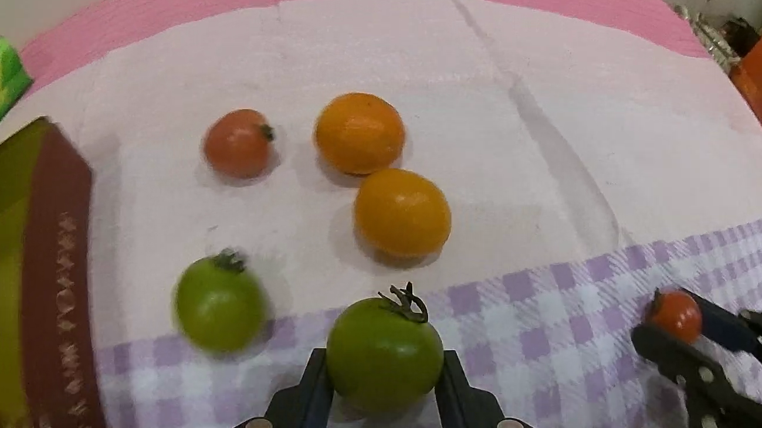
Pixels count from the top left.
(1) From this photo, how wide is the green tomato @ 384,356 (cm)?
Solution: I'd estimate 3.5 cm.
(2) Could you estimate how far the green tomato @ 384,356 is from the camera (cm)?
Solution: Around 9.8 cm.
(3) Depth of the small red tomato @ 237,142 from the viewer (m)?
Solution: I'd say 0.143 m.
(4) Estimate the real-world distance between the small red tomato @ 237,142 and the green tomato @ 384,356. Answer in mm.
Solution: About 111 mm.
